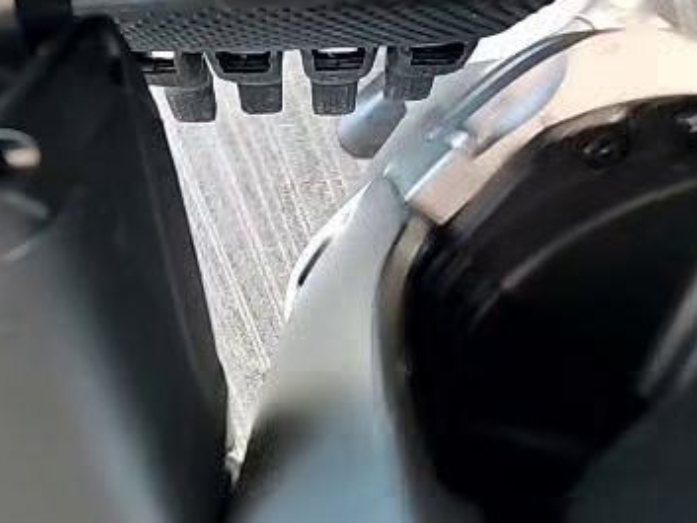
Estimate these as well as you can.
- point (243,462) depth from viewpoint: 0.078 m
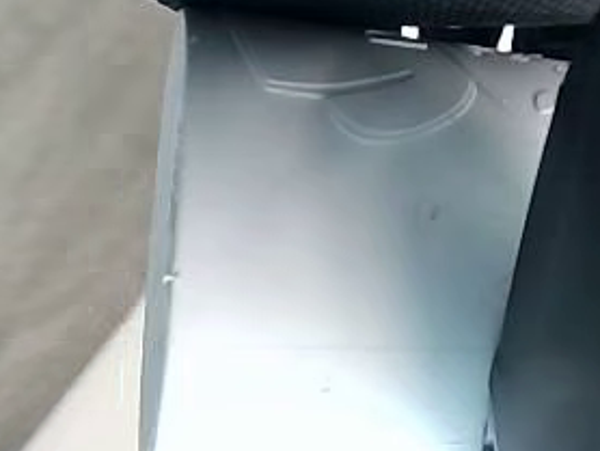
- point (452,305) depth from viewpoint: 0.080 m
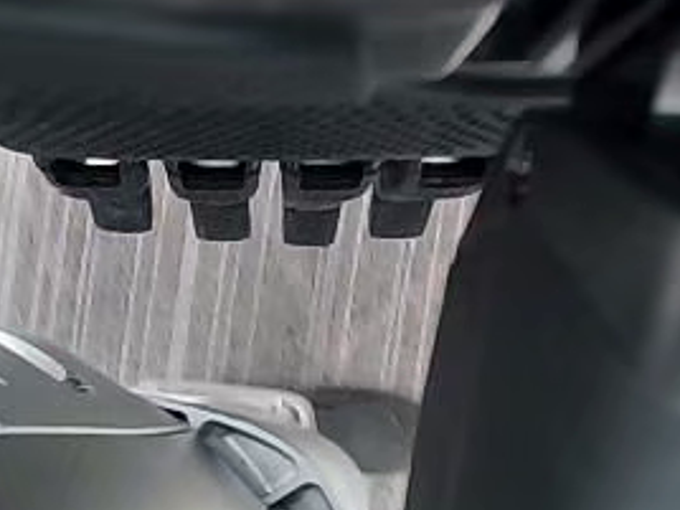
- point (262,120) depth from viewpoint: 0.078 m
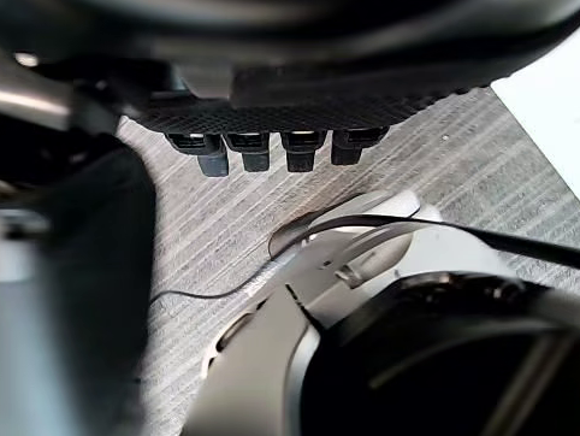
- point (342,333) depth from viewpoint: 0.079 m
